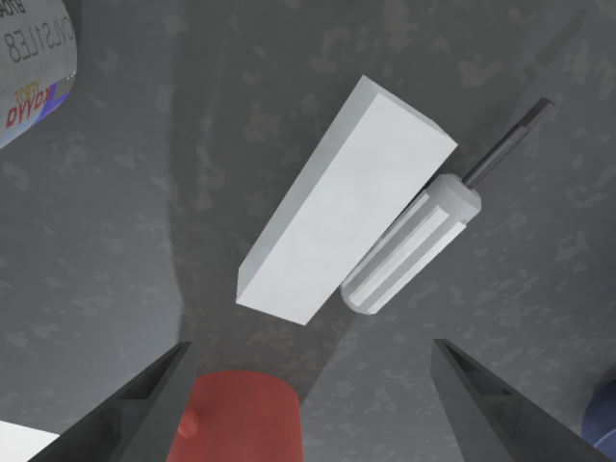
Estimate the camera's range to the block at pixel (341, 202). 0.122 meters
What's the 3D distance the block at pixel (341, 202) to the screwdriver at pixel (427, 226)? 0.034 meters
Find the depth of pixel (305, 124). 0.126 meters
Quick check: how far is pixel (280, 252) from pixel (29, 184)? 0.089 meters
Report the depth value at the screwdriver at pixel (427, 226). 0.133 meters
